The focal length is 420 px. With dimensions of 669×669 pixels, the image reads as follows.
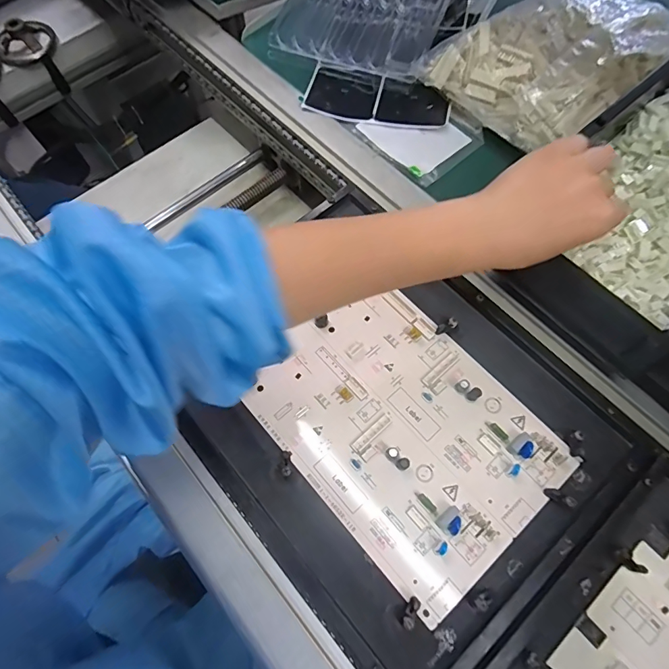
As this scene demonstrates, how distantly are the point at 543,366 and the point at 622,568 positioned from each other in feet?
0.506

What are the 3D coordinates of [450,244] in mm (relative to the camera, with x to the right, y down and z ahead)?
(72, -56, 266)

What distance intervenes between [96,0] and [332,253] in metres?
0.811

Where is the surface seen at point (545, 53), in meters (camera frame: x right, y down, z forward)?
(0.196, -0.263, 0.407)

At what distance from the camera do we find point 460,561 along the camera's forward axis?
31.1 cm

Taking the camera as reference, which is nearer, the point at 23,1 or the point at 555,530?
the point at 555,530

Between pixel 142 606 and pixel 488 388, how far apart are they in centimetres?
37.4

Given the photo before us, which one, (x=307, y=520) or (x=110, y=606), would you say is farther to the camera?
(x=110, y=606)

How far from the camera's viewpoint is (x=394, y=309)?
0.385m

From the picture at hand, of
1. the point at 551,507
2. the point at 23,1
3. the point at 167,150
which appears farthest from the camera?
the point at 23,1

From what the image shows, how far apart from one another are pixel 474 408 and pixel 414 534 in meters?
0.111

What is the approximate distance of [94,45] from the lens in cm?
70.5

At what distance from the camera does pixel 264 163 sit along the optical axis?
0.563 meters

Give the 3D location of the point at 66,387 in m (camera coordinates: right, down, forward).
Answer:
(-0.116, 0.023, 0.175)

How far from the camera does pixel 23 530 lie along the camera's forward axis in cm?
18.2

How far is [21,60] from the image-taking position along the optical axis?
0.656 metres

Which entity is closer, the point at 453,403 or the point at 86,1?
the point at 453,403

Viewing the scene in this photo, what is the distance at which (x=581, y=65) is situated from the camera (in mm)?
392

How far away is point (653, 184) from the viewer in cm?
36.2

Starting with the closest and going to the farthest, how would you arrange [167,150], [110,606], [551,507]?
[551,507] → [110,606] → [167,150]

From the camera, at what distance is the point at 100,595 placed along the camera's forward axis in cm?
38.4

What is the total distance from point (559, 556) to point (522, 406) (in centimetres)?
11.1

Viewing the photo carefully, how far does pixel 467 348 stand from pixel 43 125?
878mm
